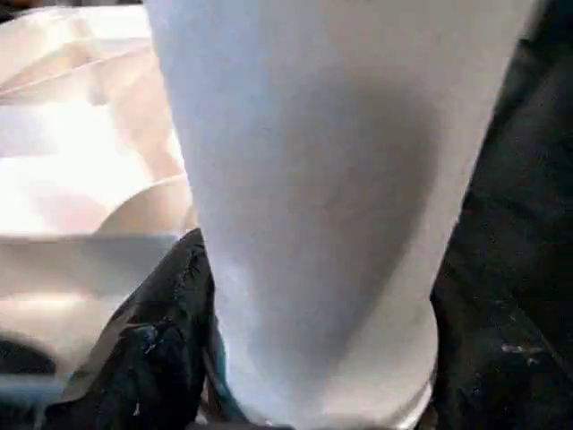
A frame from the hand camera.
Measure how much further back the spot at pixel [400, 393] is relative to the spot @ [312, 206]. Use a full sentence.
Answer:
In this image, the spot at pixel [400, 393] is behind the spot @ [312, 206] by roughly 0.025 metres.
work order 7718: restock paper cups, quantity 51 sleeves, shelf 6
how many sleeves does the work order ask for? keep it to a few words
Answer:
51 sleeves
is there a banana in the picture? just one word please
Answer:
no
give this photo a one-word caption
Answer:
closeup
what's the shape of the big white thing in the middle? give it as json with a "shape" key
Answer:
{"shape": "tapered cylinder"}
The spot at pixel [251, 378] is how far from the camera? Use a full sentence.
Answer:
The estimated depth of the spot at pixel [251, 378] from the camera is 0.077 metres.
